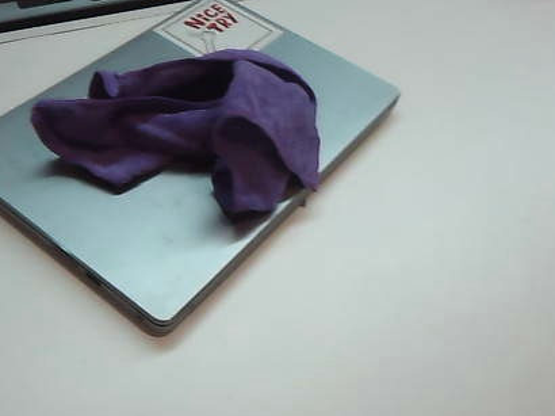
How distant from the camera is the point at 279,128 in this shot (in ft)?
1.441

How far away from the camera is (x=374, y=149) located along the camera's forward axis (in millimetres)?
547

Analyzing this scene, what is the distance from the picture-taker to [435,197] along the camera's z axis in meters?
0.520

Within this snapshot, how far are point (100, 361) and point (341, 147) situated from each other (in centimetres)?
25.7

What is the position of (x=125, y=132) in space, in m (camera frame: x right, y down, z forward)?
(-0.115, -0.057, 0.458)

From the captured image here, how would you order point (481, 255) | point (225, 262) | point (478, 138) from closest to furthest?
point (225, 262) → point (481, 255) → point (478, 138)

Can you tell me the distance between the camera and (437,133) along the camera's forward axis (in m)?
0.572

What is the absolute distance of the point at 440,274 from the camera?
1.537 feet

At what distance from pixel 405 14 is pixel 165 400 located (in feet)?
1.661

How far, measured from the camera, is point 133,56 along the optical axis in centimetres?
55.4

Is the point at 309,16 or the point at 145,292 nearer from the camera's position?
the point at 145,292

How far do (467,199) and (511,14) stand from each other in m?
0.311

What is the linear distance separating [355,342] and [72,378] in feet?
0.611

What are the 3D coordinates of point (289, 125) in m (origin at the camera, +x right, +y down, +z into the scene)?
(0.008, -0.061, 0.454)

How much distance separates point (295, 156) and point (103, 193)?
0.478ft

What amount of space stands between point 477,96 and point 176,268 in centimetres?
36.3

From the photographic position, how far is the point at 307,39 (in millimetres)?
604

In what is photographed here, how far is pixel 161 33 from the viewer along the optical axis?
1.909 feet

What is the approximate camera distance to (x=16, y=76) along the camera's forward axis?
0.544 meters

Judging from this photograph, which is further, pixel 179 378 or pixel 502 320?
pixel 502 320

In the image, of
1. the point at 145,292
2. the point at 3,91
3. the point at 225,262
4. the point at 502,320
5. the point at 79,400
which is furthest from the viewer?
the point at 3,91

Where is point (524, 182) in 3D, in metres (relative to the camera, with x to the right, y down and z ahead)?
(0.212, -0.022, 0.546)

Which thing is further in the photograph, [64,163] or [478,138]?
[478,138]
